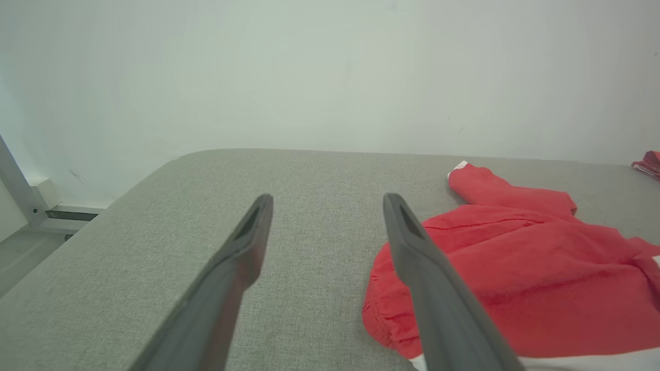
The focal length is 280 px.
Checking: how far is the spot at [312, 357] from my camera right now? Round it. 20 cm, roughly.
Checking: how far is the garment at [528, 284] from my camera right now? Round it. 20 cm, roughly.
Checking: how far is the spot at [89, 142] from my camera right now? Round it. 71 cm, roughly.
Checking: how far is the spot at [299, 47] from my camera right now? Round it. 60 cm, roughly.
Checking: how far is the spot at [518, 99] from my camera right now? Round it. 63 cm, roughly.
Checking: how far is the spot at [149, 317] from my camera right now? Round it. 22 cm, roughly.
